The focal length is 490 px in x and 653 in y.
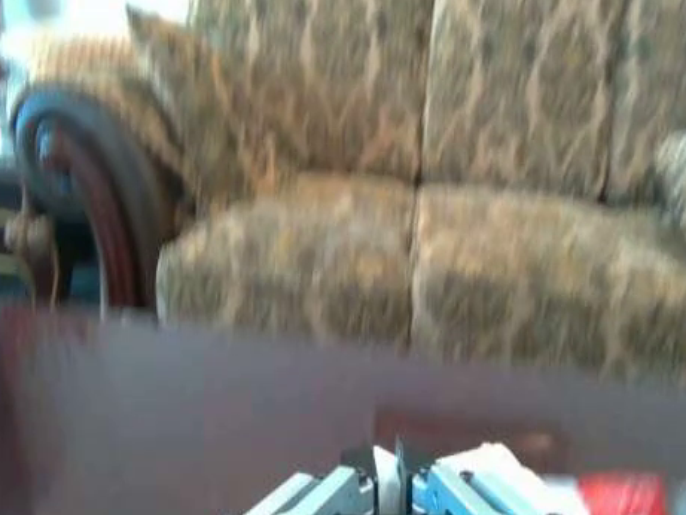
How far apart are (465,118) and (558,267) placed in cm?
60.0

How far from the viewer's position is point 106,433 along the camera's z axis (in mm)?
441

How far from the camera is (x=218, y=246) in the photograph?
3.323 ft

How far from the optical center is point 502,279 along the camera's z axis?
0.904 metres

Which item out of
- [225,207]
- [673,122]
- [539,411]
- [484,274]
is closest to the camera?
[539,411]

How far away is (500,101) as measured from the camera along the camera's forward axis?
140.8cm

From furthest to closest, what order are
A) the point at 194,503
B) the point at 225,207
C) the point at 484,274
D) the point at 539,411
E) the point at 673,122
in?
the point at 673,122 → the point at 225,207 → the point at 484,274 → the point at 539,411 → the point at 194,503

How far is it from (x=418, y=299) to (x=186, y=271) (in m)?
0.473

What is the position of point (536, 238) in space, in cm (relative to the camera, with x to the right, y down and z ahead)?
(40.9, -2.9, 101.7)

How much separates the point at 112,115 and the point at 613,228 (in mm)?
1146

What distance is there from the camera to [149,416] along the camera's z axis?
0.466 metres

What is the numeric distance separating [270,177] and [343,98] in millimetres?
324

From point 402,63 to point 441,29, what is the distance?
13.1cm

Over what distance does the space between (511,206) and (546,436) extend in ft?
2.778

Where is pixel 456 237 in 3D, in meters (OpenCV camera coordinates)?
(0.239, -0.031, 1.023)

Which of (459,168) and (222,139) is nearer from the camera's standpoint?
(222,139)

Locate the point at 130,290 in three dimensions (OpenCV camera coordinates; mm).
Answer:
(-470, 56, 1075)

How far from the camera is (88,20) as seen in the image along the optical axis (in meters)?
1.891

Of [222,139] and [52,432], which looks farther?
[222,139]

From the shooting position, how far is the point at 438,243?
99.6 cm

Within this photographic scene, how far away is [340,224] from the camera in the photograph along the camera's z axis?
1099 mm

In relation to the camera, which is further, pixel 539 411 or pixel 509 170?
pixel 509 170

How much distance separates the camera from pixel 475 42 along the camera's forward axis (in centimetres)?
141.3
